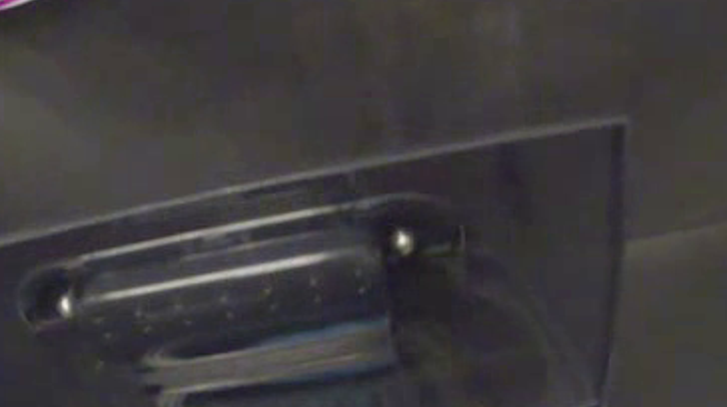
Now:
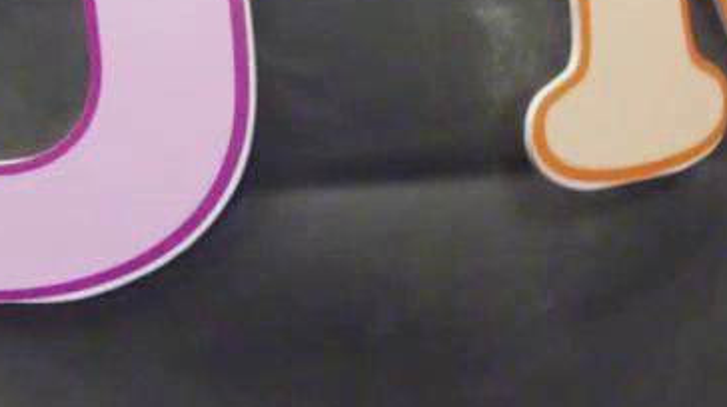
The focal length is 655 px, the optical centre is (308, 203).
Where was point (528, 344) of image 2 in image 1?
out of view
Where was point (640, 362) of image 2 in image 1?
[463, 6]
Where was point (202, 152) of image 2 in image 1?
out of view
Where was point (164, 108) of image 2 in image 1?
out of view
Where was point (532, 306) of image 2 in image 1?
out of view
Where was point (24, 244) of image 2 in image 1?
out of view
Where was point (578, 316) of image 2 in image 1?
out of view
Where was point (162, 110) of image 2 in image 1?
out of view
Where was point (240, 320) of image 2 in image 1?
out of view
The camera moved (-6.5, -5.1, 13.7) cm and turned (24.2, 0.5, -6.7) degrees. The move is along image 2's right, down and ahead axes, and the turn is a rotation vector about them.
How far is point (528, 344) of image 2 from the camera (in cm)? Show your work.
Match in image 1: out of view, so can't triangulate
Estimated depth ≈ 29.5 cm
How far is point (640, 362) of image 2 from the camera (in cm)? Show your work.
Match in image 1: (463, 6)
Lens distortion: too large to triangulate
Estimated depth ≈ 30.0 cm
